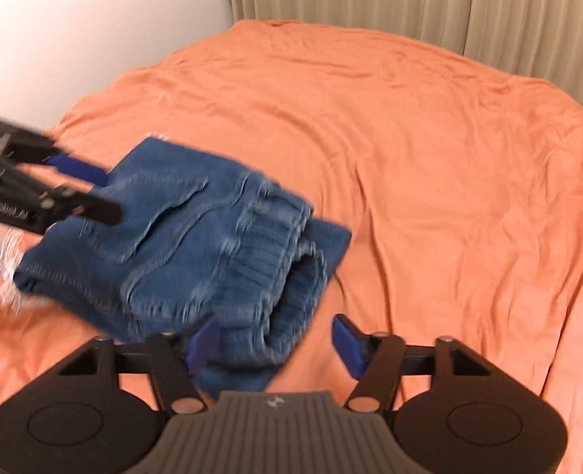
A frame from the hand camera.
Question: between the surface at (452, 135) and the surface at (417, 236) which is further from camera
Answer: The surface at (452, 135)

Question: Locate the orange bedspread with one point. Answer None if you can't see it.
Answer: (420, 170)

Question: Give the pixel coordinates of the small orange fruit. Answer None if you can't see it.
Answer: None

